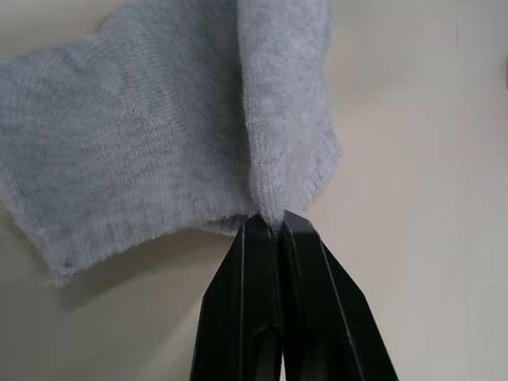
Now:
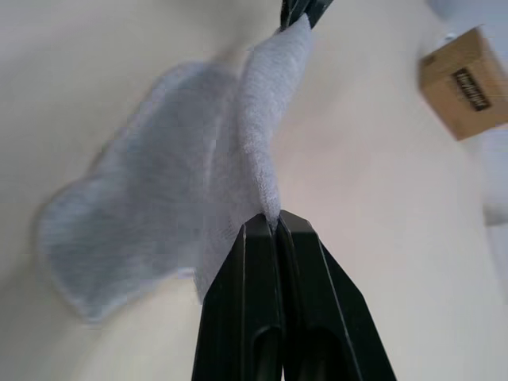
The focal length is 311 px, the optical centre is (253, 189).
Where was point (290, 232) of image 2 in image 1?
on the gripper
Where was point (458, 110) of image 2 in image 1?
out of view
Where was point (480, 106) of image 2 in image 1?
out of view
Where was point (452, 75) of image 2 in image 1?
out of view
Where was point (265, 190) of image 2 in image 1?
moved
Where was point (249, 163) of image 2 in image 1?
moved
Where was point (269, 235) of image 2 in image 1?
on the gripper
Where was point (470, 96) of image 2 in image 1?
out of view
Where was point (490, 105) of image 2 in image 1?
out of view
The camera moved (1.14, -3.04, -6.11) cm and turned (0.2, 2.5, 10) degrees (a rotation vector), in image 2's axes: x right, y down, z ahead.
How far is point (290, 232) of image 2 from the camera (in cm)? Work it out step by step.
In image 1: it moves with the camera, so can't triangulate
Estimated depth ≈ 7.4 cm
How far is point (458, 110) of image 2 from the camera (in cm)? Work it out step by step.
In image 1: out of view, so can't triangulate
Estimated depth ≈ 49.0 cm
